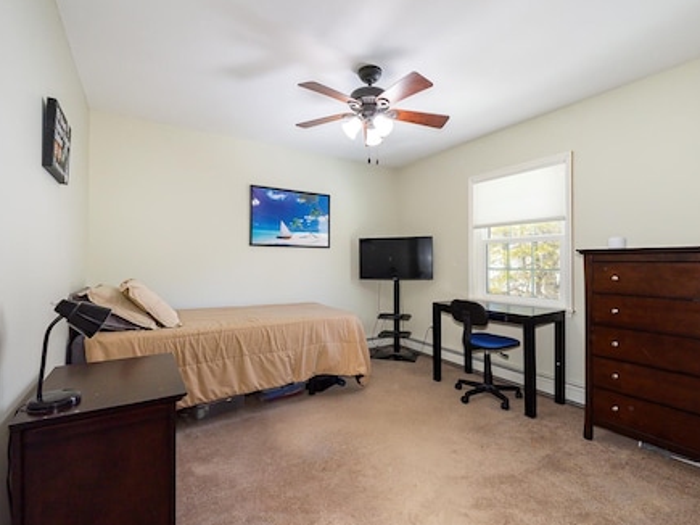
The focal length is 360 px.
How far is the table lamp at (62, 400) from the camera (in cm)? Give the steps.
Endpoints: (83, 300), (46, 415)
True size ≈ 40.2 cm
Apparent size = √((83 - 46)² + (415 - 300)²) = 121 px
Distance from the camera = focal length · true size / apparent size = 360 · 40.2 / 121 = 119.6 cm
